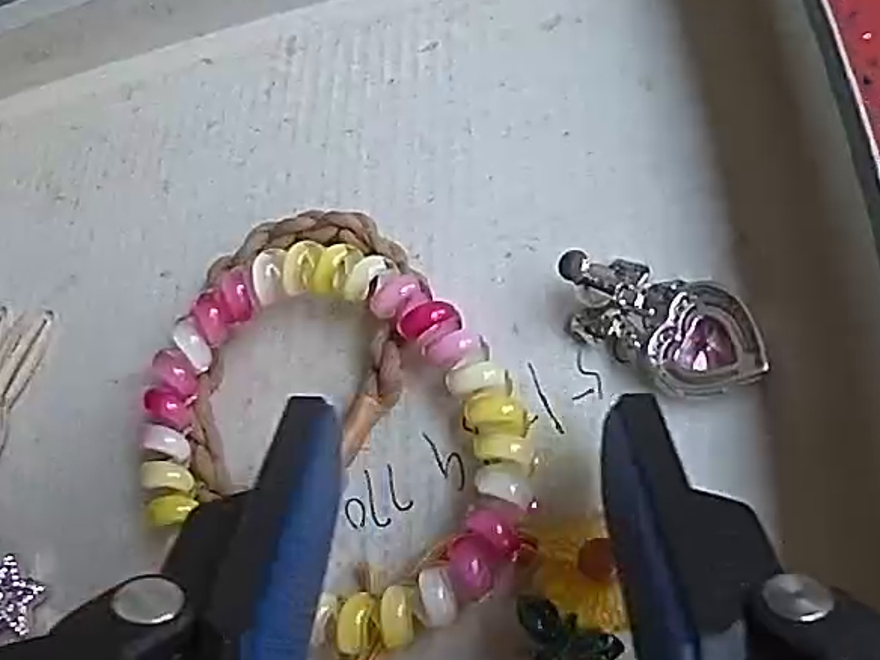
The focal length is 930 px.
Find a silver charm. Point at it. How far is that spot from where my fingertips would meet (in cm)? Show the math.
Where the fingertips would meet: at (471, 449), depth ~ 12.9 cm
Silver charm: at (686, 336), depth ~ 14.0 cm
Forward = object depth - fingertip depth = 14.0 - 12.9 = 1.1 cm
Right of the fingertips ~ 3.3 cm
Down from the fingertips ~ -1.4 cm
Straight-line distance = sqrt(forward**2 + right**2 + down**2) = sqrt(1.1**2 + 3.3**2 + (-1.4)**2) = 3.7 cm
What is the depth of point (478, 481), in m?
0.136
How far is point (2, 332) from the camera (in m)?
0.194
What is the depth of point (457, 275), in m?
0.164
